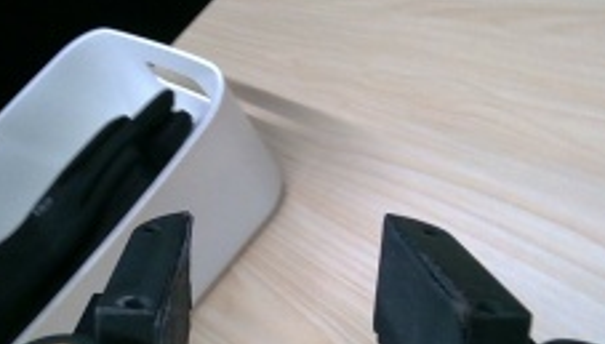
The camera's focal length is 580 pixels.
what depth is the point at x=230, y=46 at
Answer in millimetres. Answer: 514
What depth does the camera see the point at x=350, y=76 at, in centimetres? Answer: 42.2
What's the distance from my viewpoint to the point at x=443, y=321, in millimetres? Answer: 77
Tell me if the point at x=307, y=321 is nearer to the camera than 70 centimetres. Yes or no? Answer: Yes.
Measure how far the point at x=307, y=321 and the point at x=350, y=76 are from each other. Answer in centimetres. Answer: 18.7
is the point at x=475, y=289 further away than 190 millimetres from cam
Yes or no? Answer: No.
